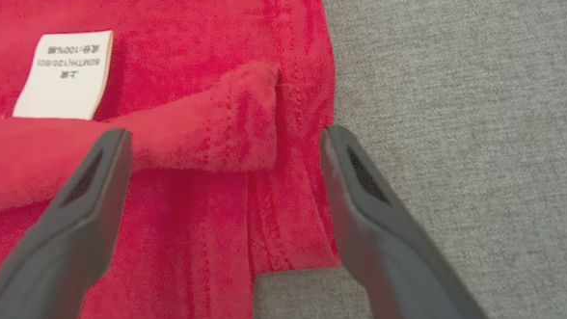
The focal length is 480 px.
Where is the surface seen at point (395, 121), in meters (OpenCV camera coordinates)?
(0.035, -0.012, 0.151)

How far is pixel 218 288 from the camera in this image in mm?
130

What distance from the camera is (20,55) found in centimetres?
14.3

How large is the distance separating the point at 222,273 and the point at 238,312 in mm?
11

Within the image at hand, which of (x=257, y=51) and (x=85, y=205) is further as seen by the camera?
(x=257, y=51)

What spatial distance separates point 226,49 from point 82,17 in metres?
0.052

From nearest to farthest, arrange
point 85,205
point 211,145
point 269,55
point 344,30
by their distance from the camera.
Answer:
point 85,205, point 211,145, point 269,55, point 344,30

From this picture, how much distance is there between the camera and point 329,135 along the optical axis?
0.104 m

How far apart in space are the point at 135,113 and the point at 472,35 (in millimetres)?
112

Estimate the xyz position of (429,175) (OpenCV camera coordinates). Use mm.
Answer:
(43, 5, 144)

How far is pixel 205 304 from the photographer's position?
130 mm

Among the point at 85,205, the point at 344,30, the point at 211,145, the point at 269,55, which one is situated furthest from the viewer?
the point at 344,30

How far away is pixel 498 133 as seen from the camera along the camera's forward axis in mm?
146

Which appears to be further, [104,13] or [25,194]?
[104,13]

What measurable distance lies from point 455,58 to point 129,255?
119 mm

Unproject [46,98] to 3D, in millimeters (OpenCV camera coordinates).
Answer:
(-71, -18, 135)

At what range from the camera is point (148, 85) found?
142 mm

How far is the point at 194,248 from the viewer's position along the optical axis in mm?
133

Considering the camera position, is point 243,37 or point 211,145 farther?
point 243,37

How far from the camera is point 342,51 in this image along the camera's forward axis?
6.36 inches

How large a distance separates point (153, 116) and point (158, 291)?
1.92 inches

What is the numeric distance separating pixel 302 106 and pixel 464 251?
61 mm

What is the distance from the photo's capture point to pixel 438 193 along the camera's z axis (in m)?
0.143
